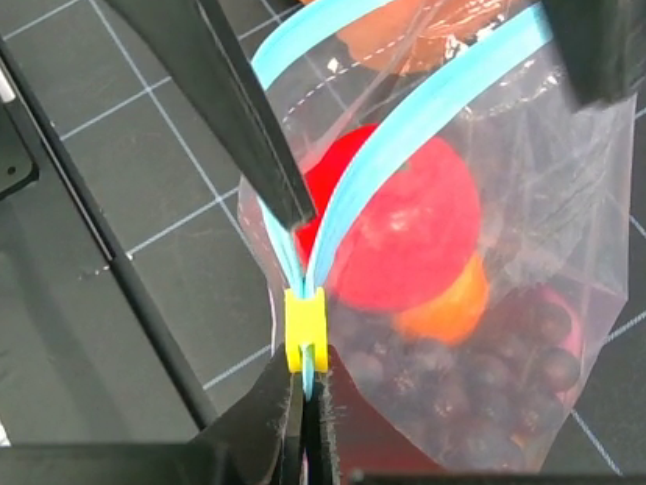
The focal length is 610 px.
Measured from the camera, the spot at (x=78, y=116) is 44 cm away.
The spot at (x=105, y=262) lies at a distance from the spot at (x=74, y=276) of about 2 cm.
Relative to the camera, the spot at (x=617, y=30) sits at a depth of 8 cm.
